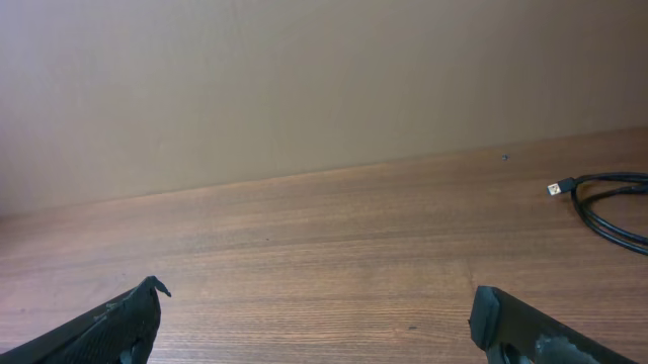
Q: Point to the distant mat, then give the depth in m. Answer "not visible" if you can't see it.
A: not visible
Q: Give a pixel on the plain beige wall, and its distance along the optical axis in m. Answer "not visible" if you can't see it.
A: (303, 82), 0.578 m
